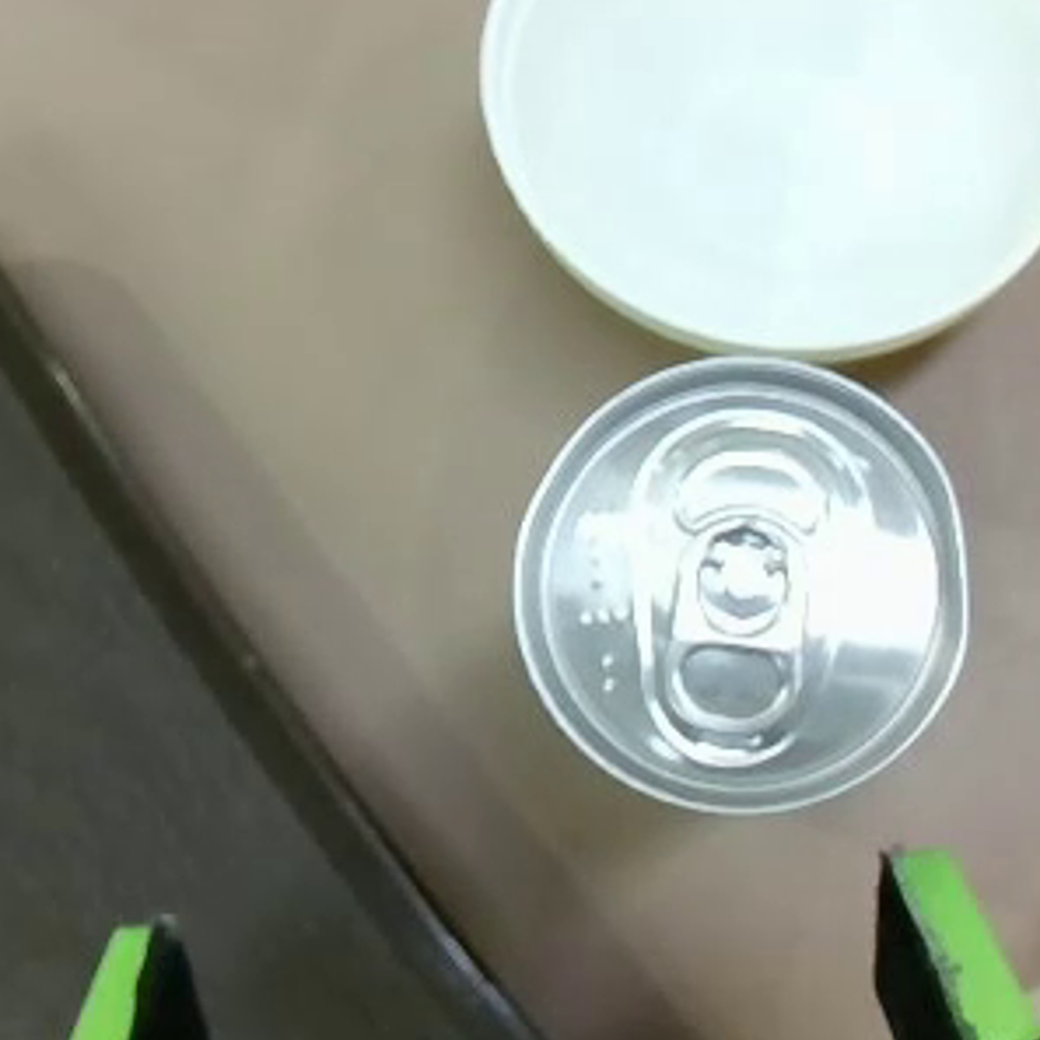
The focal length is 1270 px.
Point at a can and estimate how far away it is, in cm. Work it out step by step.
Pixel: (740, 583)
Opposite edges: (742, 358), (742, 810)
Size in pixels = 810 - 358 = 452 px
Actual size ≈ 4.9 cm
Distance = focal length · actual size / size in pixels = 1270 · 4.9 / 452 = 13.8 cm
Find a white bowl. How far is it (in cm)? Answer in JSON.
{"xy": [789, 68], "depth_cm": 21.6}
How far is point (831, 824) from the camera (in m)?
0.23
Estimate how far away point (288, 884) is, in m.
0.24
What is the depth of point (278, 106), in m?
0.28
